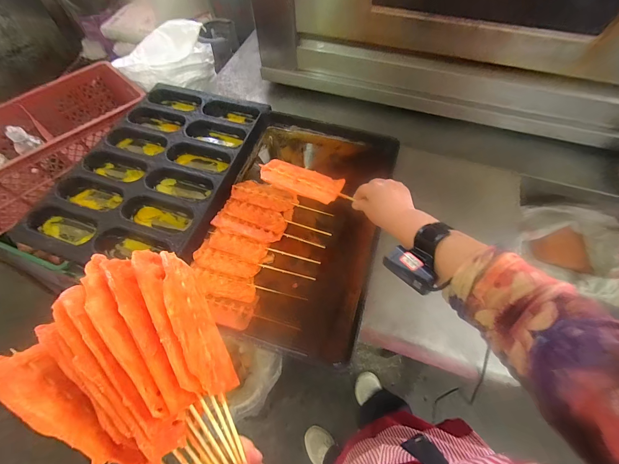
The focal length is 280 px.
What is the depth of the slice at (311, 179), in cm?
54.1
